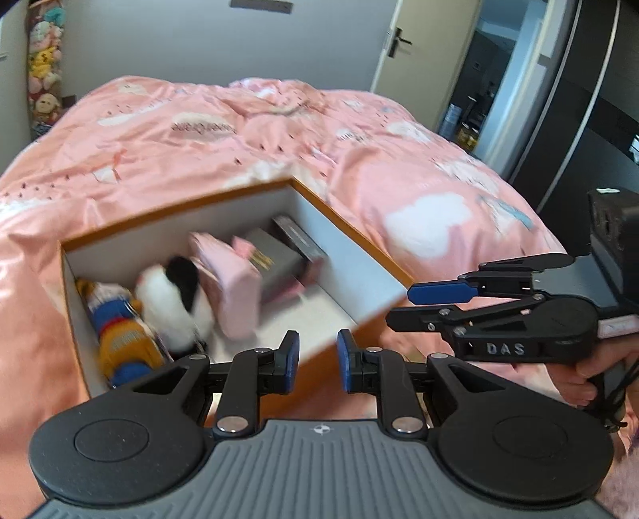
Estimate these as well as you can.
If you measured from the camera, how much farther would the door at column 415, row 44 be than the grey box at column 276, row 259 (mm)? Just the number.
1404
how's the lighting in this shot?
Fairly even indoor light
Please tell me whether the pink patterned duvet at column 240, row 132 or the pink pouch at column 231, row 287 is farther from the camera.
pink patterned duvet
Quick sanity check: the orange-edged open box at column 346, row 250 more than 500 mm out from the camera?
No
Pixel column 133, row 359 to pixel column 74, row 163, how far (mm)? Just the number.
524
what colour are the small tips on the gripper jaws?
The tips are blue.
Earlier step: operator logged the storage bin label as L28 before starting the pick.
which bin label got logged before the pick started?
L28
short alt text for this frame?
Gripper facing an open box on a bed
